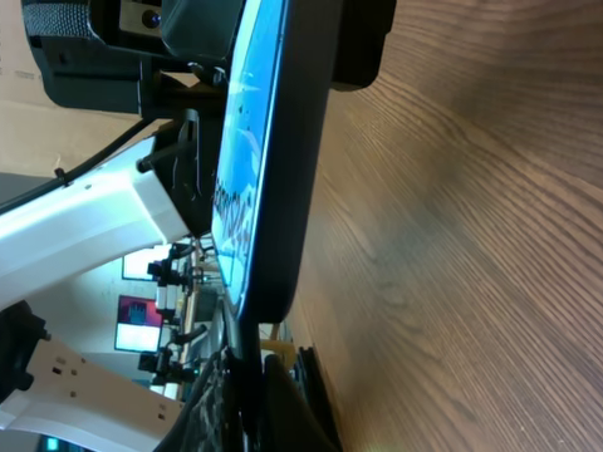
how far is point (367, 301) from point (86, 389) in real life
285 millimeters
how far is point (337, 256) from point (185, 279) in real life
2449 millimeters
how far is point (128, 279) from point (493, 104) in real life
3681 millimeters
